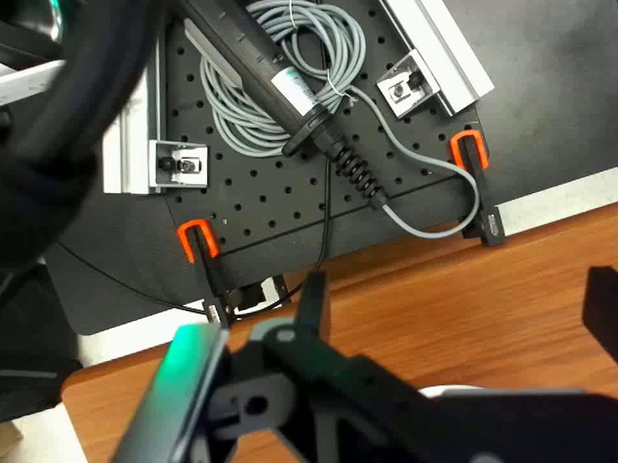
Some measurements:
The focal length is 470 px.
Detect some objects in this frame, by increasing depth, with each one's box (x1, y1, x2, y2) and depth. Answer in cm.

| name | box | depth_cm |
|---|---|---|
| black handheld tool | [179, 0, 388, 210] | 37.1 |
| orange black clamp | [449, 130, 505, 246] | 41.6 |
| metal angle bracket | [377, 50, 440, 118] | 42.0 |
| coiled gray cable | [200, 0, 480, 239] | 42.9 |
| orange black clamp | [177, 219, 238, 327] | 44.3 |
| black perforated board | [165, 0, 480, 252] | 44.7 |

